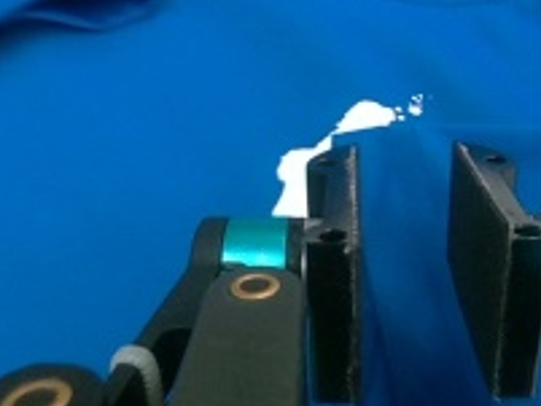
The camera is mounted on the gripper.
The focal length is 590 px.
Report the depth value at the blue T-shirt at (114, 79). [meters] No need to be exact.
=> Roughly 0.18 meters.
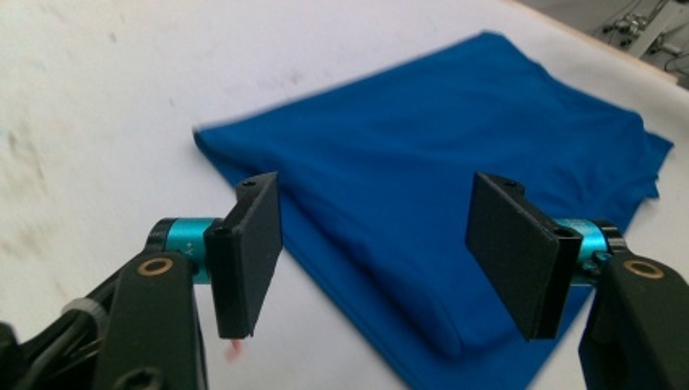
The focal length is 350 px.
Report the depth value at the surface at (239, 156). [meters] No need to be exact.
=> Roughly 0.21 meters.
